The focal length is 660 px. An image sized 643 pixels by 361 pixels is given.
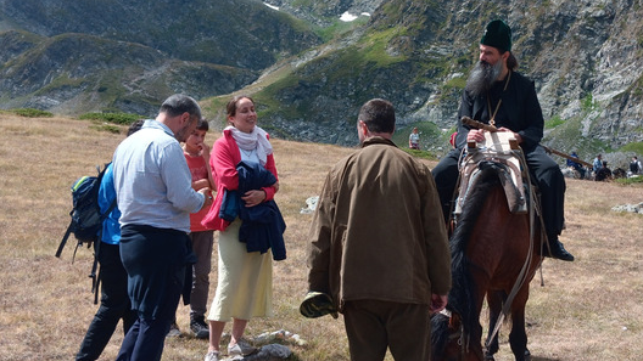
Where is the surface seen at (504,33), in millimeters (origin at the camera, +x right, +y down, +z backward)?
(1608, -1297, -5645)

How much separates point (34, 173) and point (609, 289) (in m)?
17.6

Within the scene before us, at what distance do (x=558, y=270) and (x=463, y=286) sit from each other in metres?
7.64

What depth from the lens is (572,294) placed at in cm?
951

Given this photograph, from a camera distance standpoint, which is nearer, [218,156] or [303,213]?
[218,156]

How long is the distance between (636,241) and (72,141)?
75.2 ft

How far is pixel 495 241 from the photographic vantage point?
498 cm

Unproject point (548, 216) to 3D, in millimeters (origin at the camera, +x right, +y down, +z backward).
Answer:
(2021, 327, -5671)

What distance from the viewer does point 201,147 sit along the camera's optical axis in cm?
721

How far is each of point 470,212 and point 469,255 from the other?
0.34m

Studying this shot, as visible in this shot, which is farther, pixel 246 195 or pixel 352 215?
pixel 246 195

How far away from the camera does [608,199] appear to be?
23.0m

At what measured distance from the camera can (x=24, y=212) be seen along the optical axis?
16107 mm

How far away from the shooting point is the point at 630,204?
2085cm

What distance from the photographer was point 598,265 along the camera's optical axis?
1199 cm

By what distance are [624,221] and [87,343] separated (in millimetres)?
16199

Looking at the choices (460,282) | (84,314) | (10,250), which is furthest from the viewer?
(10,250)

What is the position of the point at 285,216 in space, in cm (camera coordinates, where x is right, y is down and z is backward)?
(-85, 91, -1677)

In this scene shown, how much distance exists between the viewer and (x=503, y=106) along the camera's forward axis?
5853 mm

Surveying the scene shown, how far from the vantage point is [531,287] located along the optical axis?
33.3ft

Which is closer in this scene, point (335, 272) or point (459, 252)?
point (335, 272)

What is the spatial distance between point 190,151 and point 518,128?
139 inches

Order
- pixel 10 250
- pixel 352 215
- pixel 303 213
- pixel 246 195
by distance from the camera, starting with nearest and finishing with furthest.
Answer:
pixel 352 215, pixel 246 195, pixel 10 250, pixel 303 213
